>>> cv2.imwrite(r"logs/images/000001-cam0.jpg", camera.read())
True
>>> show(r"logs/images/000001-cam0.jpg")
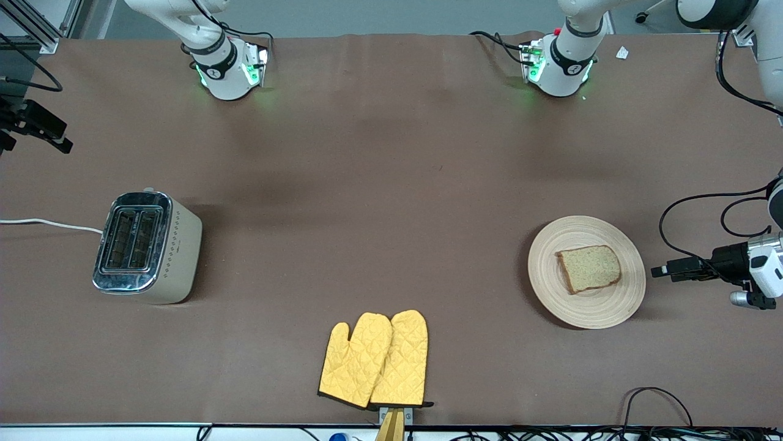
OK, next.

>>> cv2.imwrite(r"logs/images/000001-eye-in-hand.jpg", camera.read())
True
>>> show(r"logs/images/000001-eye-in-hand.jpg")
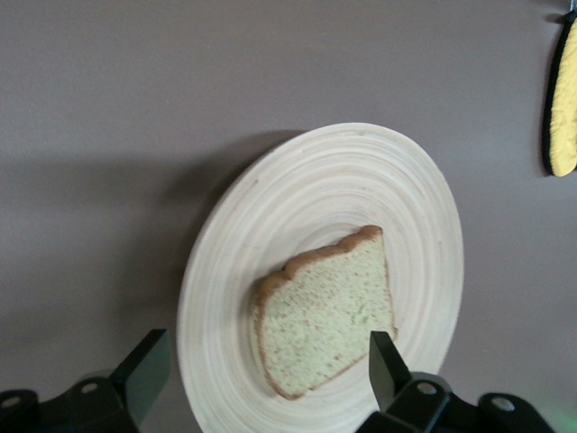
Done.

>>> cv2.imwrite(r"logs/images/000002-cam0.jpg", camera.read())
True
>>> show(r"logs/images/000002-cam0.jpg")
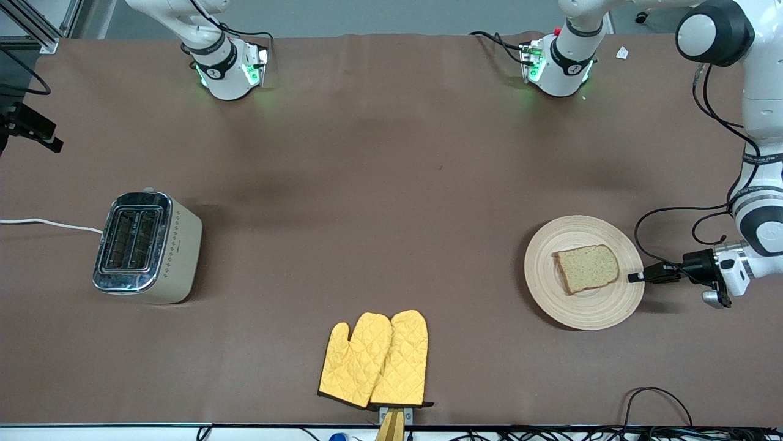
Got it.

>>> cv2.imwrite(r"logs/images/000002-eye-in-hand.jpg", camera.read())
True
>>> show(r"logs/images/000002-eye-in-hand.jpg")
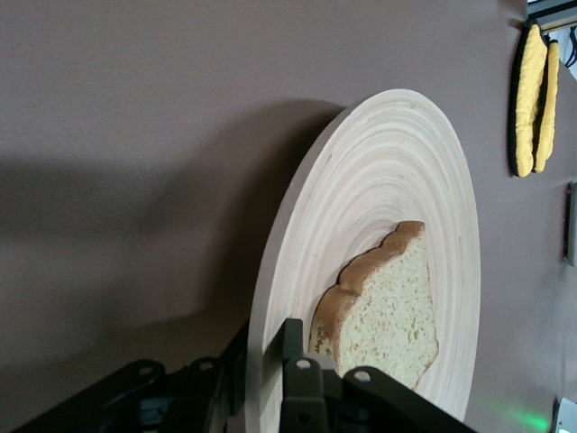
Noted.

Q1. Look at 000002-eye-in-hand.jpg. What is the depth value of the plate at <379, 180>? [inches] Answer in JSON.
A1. {"value_in": 9.0}

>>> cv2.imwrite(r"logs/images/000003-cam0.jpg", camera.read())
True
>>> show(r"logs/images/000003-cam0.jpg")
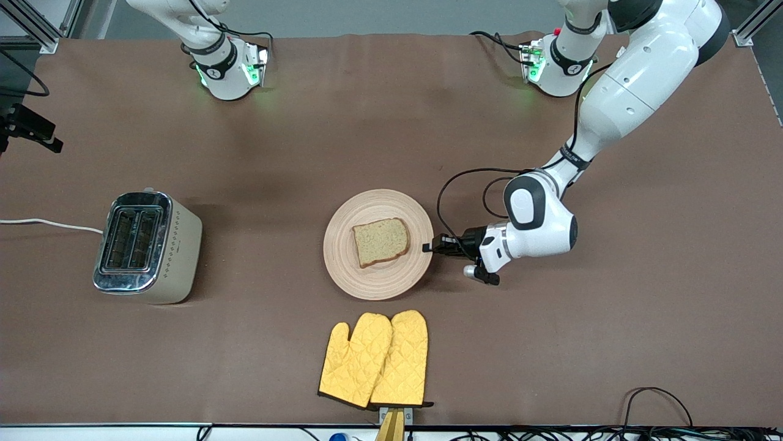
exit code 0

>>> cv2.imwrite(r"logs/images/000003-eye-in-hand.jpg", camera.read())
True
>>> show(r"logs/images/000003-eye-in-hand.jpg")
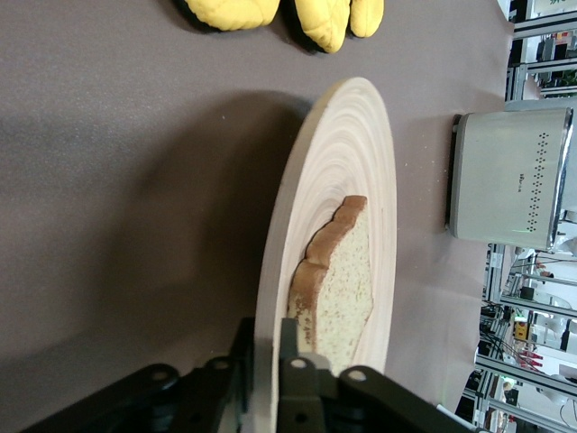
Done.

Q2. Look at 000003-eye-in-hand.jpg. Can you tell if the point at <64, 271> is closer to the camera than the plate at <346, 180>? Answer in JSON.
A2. {"value": true}

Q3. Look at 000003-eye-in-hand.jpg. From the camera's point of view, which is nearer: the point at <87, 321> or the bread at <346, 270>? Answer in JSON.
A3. {"value": "point at <87, 321>"}

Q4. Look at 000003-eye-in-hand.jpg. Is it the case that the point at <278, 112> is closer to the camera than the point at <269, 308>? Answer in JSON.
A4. {"value": false}

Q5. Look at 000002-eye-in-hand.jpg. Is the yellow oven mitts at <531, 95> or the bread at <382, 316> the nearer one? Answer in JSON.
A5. {"value": "bread"}

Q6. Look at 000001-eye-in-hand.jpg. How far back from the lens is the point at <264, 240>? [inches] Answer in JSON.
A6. {"value_in": 10.5}

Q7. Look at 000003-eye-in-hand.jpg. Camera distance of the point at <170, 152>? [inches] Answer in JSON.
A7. {"value_in": 7.3}

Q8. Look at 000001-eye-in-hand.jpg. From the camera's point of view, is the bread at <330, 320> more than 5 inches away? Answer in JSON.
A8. {"value": true}

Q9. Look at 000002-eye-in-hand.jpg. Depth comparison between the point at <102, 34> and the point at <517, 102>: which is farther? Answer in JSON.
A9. {"value": "point at <517, 102>"}

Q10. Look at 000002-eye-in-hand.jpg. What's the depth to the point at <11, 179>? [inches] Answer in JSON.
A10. {"value_in": 4.7}

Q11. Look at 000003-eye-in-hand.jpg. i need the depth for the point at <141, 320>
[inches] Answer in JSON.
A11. {"value_in": 7.1}

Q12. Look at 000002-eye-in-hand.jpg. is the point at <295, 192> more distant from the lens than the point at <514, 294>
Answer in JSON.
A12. {"value": false}

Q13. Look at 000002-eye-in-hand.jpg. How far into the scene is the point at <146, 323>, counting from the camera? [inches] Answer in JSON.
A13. {"value_in": 6.1}

